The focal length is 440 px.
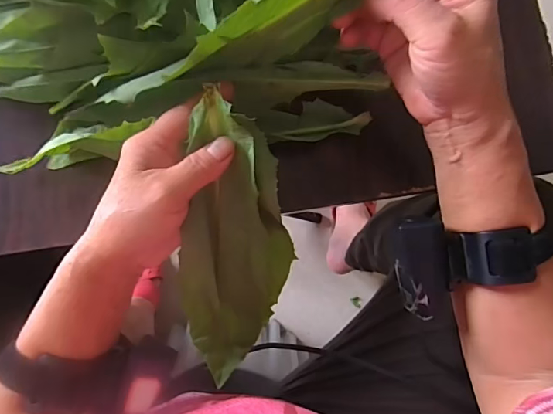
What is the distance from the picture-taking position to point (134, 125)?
28.9cm

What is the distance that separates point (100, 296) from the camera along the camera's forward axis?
0.275 metres

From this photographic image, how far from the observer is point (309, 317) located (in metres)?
0.813

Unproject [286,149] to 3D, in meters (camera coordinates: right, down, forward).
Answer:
(0.008, -0.045, 0.338)

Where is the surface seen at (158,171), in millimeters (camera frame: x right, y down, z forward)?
(-72, -22, 267)

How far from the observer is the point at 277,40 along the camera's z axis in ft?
0.963

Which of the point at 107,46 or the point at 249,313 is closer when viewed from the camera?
the point at 107,46

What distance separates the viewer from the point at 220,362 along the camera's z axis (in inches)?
15.01

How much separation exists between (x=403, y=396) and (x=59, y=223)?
12.53 inches

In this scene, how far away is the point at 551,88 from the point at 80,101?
381mm

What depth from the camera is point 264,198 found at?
30.0 centimetres

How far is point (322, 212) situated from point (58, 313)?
1.953 ft

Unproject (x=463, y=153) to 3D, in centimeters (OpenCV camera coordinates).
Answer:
(11.8, -3.4, 27.5)

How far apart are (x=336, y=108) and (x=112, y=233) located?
19.1cm

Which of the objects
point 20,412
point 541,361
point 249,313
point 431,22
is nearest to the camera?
point 431,22

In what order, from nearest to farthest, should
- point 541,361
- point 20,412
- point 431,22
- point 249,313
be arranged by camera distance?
point 431,22, point 20,412, point 541,361, point 249,313

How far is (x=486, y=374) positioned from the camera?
1.056 feet

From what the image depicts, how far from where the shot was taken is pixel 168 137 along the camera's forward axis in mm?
280

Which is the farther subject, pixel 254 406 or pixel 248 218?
pixel 248 218

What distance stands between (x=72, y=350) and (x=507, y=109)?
0.301 m

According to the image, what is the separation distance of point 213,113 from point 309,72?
0.252 feet

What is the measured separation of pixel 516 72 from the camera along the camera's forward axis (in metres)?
0.380

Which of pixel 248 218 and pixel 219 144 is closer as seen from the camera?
pixel 219 144
